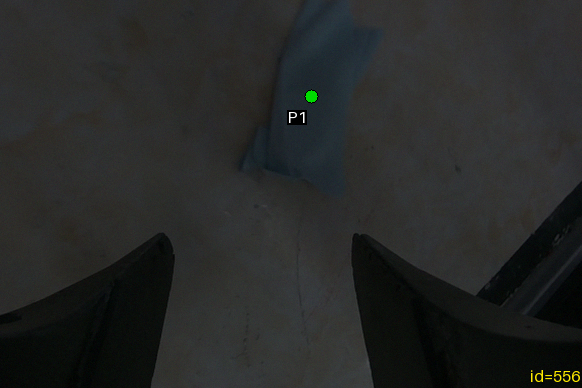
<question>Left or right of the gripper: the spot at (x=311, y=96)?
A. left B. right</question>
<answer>B</answer>
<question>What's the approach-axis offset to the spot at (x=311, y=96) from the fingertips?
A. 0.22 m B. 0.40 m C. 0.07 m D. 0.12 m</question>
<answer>D</answer>
